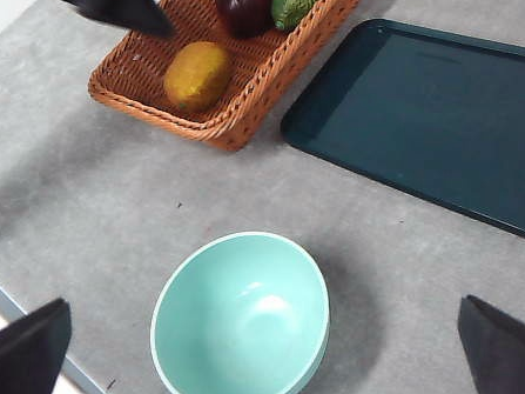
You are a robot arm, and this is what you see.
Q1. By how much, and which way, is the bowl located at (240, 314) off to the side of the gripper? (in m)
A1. 0.018 m left

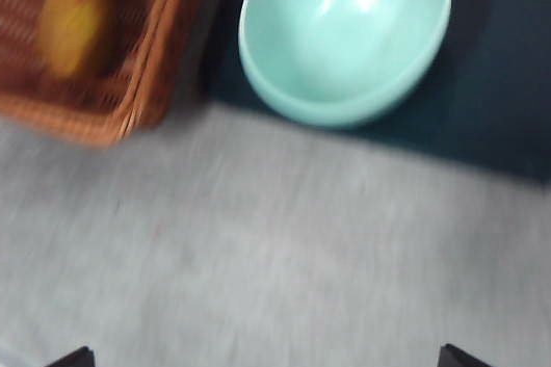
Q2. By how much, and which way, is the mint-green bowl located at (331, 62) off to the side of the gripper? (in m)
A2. 0.043 m right

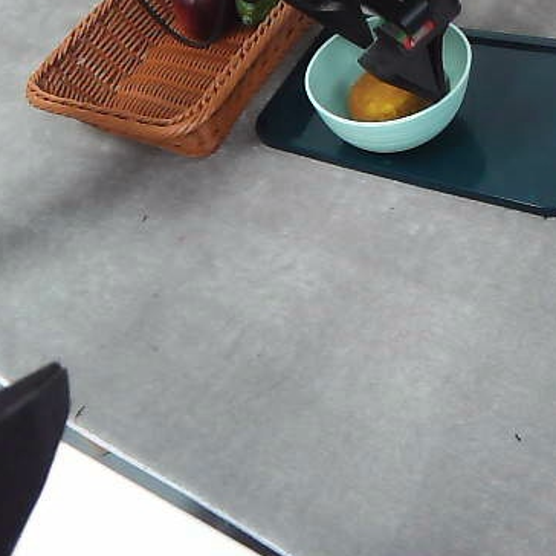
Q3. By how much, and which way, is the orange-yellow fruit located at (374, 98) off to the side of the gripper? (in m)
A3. 0.039 m right

